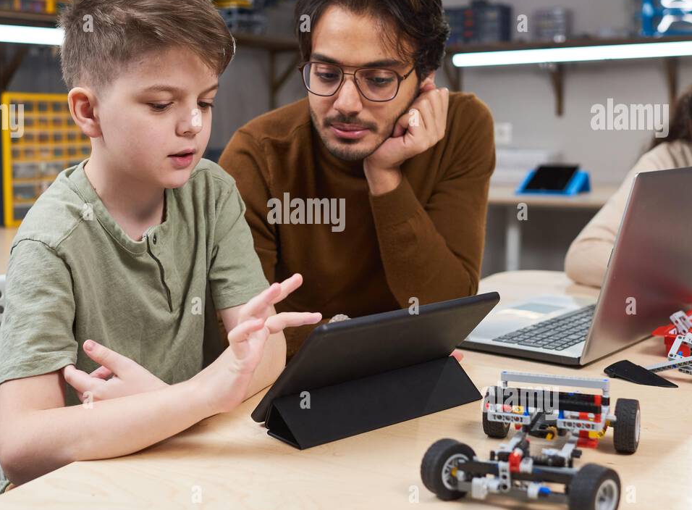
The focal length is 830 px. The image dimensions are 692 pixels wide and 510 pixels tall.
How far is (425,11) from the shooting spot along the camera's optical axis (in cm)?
136

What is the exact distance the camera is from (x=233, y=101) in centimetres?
388

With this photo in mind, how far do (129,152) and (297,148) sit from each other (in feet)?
1.62

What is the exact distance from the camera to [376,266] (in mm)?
1493

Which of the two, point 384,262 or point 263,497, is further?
point 384,262

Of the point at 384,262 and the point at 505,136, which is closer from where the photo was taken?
the point at 384,262

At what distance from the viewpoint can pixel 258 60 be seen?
159 inches

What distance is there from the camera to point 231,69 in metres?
3.86

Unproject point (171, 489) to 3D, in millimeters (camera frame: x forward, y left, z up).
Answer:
(717, 151, -202)

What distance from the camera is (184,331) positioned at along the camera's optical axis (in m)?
1.08

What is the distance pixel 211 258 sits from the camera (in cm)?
114

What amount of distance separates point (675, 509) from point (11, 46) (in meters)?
2.78

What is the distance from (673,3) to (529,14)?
73cm

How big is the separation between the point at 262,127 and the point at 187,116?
49 centimetres

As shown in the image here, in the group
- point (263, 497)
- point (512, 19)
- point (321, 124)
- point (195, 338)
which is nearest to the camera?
point (263, 497)

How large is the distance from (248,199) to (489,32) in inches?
116

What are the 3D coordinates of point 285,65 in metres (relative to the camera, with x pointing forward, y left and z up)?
(4.14, 0.30, 0.94)

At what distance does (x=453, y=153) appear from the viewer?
1.48 m

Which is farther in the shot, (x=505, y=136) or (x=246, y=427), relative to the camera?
(x=505, y=136)

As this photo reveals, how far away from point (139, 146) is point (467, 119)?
0.72 metres

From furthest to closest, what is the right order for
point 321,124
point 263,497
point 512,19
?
point 512,19, point 321,124, point 263,497

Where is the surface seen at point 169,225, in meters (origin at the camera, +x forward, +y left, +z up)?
(1.07, 0.23, 0.04)

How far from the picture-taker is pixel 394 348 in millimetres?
854
